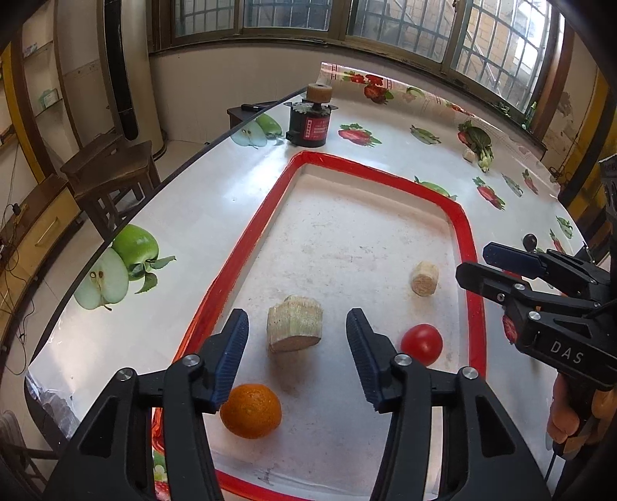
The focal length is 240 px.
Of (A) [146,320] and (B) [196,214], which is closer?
(A) [146,320]

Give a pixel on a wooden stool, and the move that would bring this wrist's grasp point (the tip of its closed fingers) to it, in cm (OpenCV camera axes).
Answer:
(112, 174), offset (-75.4, -35.9, 59.0)

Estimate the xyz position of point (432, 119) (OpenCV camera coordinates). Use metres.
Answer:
(0.345, -0.338, 0.460)

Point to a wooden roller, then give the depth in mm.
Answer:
[319,94], 259 mm

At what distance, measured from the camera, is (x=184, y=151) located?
1630 mm

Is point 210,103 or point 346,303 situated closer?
point 346,303

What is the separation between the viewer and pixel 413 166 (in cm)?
32.2

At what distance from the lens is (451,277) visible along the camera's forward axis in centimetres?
20.2

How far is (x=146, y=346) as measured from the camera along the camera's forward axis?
13.9 cm

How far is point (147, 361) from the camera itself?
0.435 feet

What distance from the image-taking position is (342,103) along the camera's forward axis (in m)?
0.467

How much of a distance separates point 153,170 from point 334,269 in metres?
1.023

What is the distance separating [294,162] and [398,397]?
23.0 centimetres

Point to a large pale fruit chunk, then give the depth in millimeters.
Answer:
(295, 328), 129 millimeters

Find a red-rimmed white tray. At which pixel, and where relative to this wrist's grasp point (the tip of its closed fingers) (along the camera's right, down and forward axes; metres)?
(247, 239), offset (-0.036, -0.045, 0.044)

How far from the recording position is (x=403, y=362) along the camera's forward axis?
74 millimetres

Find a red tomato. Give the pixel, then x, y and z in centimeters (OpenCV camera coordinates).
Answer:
[421, 344], at (8.4, 6.1, 13.5)

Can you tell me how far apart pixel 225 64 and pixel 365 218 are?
61.17 inches

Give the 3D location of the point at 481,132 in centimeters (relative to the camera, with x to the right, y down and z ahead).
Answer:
(48.7, -31.6, 42.0)

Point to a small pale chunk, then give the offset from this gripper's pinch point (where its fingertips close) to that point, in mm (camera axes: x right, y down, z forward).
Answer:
[425,278], offset (105, -14, 42)

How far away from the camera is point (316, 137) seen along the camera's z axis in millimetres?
306

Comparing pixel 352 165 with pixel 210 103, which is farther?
pixel 210 103

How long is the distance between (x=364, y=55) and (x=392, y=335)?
1338 mm
